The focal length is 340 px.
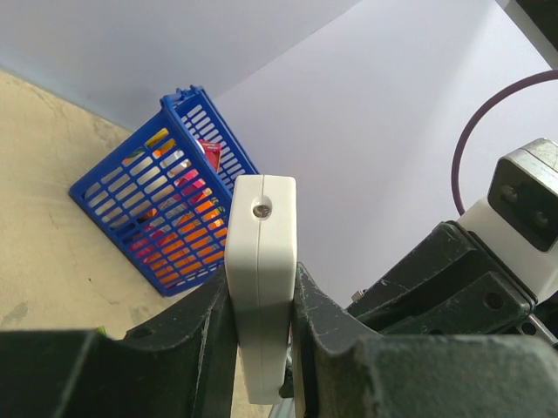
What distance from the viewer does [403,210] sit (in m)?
0.824

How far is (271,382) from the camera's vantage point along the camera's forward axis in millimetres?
150

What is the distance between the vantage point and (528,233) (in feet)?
0.565

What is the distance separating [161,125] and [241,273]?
15.72 inches

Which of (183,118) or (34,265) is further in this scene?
(183,118)

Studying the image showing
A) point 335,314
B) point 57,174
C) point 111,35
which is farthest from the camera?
point 111,35

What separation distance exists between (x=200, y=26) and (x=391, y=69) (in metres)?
0.473

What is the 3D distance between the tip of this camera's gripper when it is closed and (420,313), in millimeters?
94

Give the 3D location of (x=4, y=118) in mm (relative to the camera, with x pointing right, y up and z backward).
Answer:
(-377, 125, -453)

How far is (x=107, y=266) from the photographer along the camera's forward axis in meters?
0.481

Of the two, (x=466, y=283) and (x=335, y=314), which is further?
(x=466, y=283)

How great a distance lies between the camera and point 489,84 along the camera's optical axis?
805mm

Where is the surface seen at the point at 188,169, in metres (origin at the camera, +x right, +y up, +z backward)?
(-0.131, 0.058, -0.465)

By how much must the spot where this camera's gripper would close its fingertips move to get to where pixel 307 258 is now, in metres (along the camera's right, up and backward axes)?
(0.065, -0.092, -0.708)

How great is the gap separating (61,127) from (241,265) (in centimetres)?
61.1

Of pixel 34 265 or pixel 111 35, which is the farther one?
pixel 111 35

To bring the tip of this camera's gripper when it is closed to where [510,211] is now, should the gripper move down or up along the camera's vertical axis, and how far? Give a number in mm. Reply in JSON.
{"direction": "up", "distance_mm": 25}

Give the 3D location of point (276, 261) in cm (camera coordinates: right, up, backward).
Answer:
(-0.2, -1.3, -9.1)

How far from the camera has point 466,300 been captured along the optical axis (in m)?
0.166

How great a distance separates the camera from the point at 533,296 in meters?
0.165

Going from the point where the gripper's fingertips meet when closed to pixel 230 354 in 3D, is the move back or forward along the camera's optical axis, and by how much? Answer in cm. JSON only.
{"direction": "back", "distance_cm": 3.9}

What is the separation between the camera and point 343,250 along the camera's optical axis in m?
0.843

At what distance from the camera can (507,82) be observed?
79.7cm

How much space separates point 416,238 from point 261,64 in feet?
1.982

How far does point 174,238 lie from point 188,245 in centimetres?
2.6

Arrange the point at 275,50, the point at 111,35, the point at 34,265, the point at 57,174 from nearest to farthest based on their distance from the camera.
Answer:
the point at 34,265 < the point at 57,174 < the point at 111,35 < the point at 275,50
